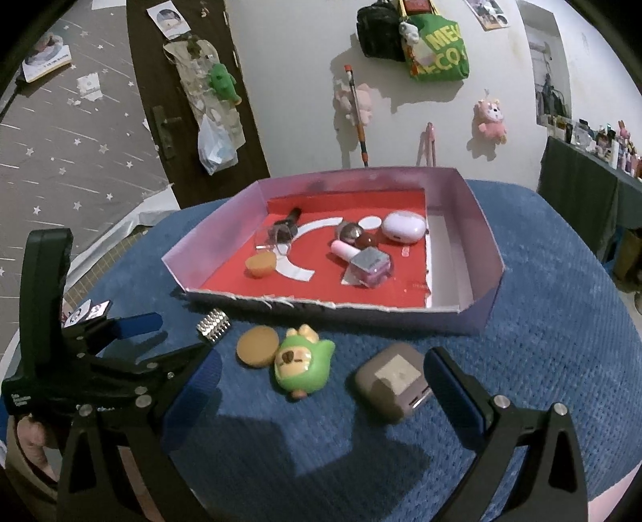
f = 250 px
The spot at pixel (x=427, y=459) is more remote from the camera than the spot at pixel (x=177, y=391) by 4.1 centimeters.
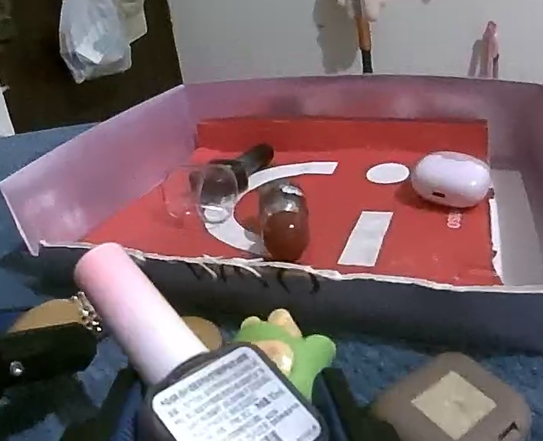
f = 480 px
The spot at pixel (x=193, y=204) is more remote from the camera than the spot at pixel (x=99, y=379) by 14.6 centimeters.
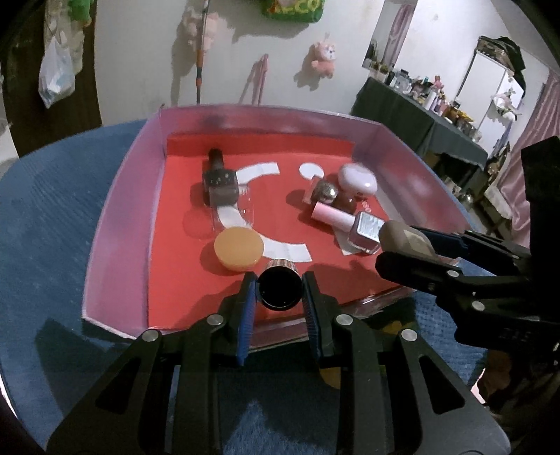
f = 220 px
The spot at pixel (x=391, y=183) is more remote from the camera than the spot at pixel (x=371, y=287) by 10.8 centimeters.
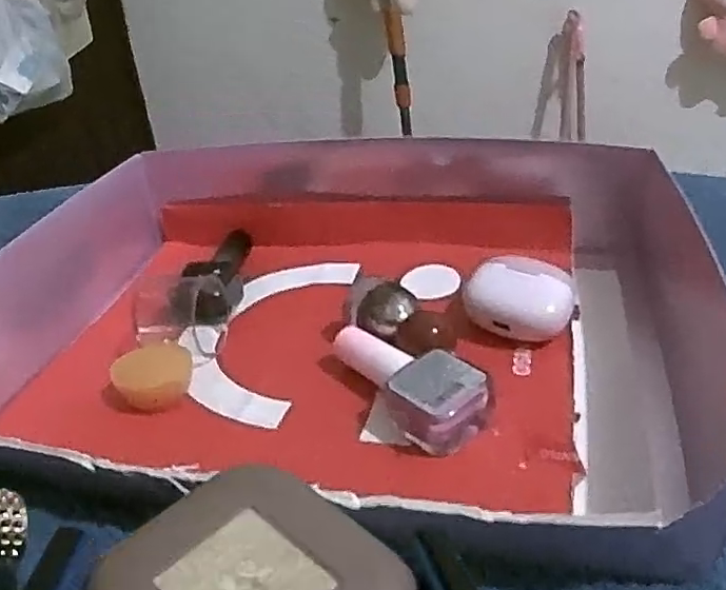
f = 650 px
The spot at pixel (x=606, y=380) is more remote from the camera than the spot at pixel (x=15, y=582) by 7.8 centimeters.
